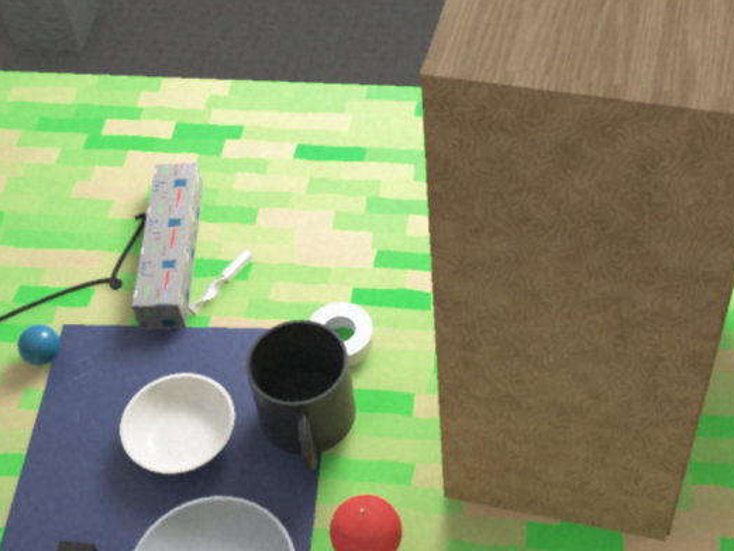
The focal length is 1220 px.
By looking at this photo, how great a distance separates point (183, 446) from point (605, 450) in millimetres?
391

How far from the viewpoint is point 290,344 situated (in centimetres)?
111.0

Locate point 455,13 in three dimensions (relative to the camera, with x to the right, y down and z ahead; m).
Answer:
(0.051, -0.152, 0.703)

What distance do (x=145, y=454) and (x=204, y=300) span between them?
17.7 cm

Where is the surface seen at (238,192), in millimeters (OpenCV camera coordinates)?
(-137, -89, 1304)

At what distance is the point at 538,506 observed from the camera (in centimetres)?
103.2

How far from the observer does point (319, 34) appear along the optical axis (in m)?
2.616

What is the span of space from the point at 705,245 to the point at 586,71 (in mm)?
137

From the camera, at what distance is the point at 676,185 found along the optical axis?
2.261ft

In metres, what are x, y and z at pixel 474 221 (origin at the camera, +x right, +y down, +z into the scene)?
(0.067, -0.034, 0.761)

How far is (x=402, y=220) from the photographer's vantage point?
1262 mm

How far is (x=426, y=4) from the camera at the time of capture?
8.694 feet

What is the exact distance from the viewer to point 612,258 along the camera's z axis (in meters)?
0.754

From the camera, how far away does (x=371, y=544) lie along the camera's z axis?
98.9 cm

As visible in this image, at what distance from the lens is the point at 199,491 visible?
1.084 m
